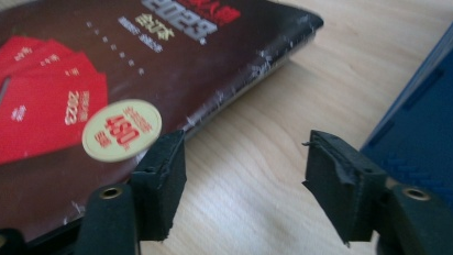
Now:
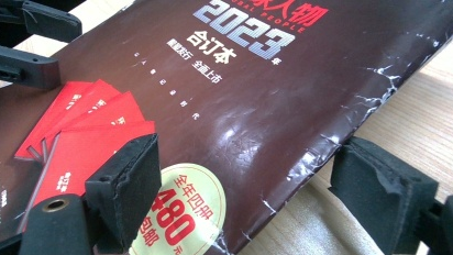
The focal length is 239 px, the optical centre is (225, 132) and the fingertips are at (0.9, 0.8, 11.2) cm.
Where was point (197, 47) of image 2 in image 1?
[143, 25]
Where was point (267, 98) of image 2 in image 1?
[194, 63]
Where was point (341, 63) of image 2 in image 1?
[242, 47]
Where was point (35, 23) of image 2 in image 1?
out of view
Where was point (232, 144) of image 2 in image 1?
[168, 89]
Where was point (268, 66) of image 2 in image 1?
[197, 44]
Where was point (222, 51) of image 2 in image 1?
[164, 31]
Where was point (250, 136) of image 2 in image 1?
[180, 85]
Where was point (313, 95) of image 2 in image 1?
[223, 63]
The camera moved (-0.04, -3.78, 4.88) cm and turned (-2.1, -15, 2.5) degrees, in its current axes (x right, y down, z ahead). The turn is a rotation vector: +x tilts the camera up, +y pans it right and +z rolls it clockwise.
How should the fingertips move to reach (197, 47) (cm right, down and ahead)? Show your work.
In image 1: (143, 25)
Lens distortion: small
Without the rotation = (143, 25) rotated by (2.1, 15, -2.5) degrees = (203, 23)
Parallax in y = 23 - 47 = -24 px
Pixels from centre = 23 - 132 = -109 px
Depth = (focal length * move down - pixels from centre * move ahead) / parallax = (239 * (-3.78) - (-109) * 4.88) / (-24) = (-903.42 - (-531.92)) / (-24) = -371.5 / (-24) = 15.5 cm
Right of the camera = (x - centre x) * depth / focal length = (197 - 225) * 15.5 / 239 = -1.8 cm
Down from the camera = (y - centre y) * depth / focal length = (47 - 132) * 15.5 / 239 = -5.5 cm
From the fingertips = (right, down, depth) - fingertips = (-1.8, -5.5, 15.5) - (0.9, 0.8, 11.2) = (-2.7, -6.3, 4.3) cm
Would closing now pinch that exact spot? no
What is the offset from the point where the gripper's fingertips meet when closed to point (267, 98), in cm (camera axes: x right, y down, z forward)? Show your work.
In image 1: (194, 63)
Lens distortion: small
Without the rotation = (194, 63) rotated by (2.1, 15, -2.5) degrees = (254, 54)
Parallax in y = 54 - 98 = -44 px
Pixels from centre = 54 - 132 = -78 px
Depth = (focal length * move down - pixels from centre * move ahead) / parallax = (239 * (-3.78) - (-78) * 4.88) / (-44) = (-903.42 - (-380.64)) / (-44) = -522.78 / (-44) = 11.9 cm
Right of the camera = (x - centre x) * depth / focal length = (267 - 225) * 11.9 / 239 = 2.1 cm
Down from the camera = (y - centre y) * depth / focal length = (98 - 132) * 11.9 / 239 = -1.7 cm
From the fingertips = (right, down, depth) - fingertips = (2.1, -1.7, 11.9) - (0.9, 0.8, 11.2) = (1.2, -2.5, 0.7) cm
Would closing now pinch that exact spot? no
